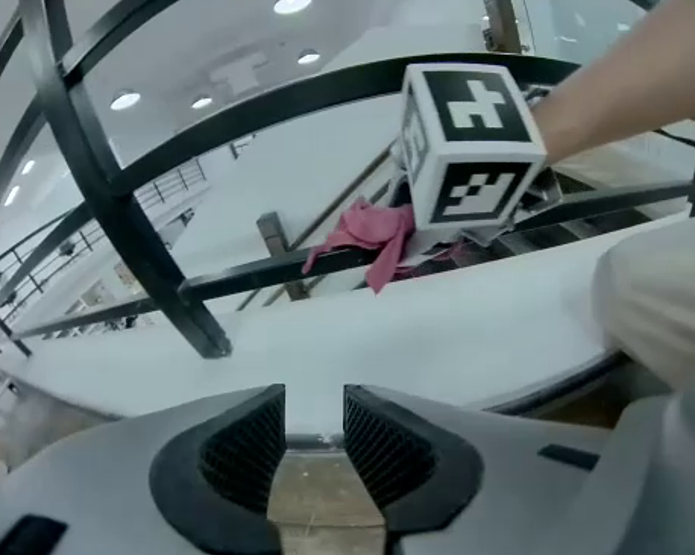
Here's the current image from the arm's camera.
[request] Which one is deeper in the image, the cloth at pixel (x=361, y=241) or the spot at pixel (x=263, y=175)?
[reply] The spot at pixel (x=263, y=175)
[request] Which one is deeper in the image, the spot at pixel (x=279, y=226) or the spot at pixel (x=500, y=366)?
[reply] The spot at pixel (x=279, y=226)
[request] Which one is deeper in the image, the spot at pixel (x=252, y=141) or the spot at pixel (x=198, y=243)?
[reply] The spot at pixel (x=198, y=243)
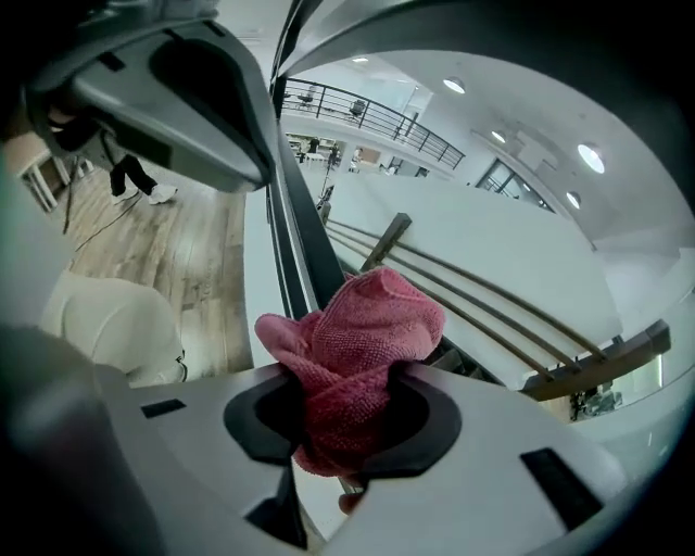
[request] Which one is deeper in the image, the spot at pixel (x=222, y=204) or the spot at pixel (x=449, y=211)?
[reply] The spot at pixel (x=449, y=211)
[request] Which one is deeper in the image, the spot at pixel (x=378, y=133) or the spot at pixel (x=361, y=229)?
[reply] The spot at pixel (x=378, y=133)
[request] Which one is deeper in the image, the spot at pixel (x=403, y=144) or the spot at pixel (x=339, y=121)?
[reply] The spot at pixel (x=403, y=144)
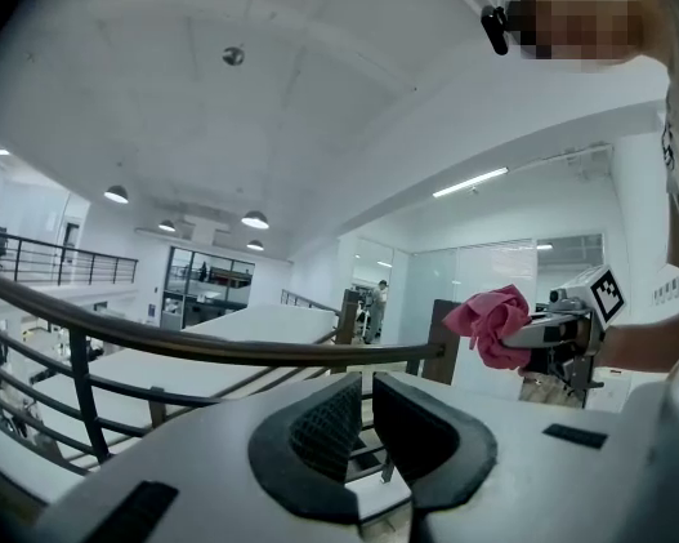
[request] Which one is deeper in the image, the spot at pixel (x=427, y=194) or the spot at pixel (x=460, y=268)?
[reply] The spot at pixel (x=460, y=268)
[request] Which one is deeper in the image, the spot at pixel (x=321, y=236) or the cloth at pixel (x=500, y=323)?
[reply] The spot at pixel (x=321, y=236)
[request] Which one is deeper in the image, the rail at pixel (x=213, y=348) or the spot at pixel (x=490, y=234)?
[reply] The spot at pixel (x=490, y=234)
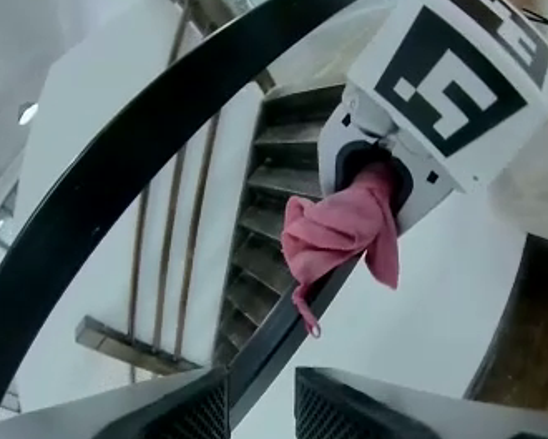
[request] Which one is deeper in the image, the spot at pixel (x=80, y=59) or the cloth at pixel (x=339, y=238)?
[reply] The spot at pixel (x=80, y=59)
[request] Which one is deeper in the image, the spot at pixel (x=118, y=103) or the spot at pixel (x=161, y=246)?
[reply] The spot at pixel (x=161, y=246)
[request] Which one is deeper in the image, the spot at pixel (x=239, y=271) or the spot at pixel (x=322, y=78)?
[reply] The spot at pixel (x=239, y=271)
